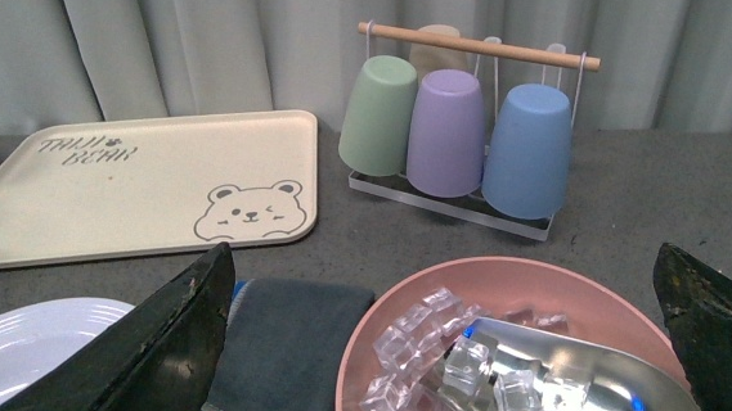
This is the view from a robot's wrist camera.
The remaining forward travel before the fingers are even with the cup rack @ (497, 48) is four hundred three millimetres.
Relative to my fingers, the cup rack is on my right.
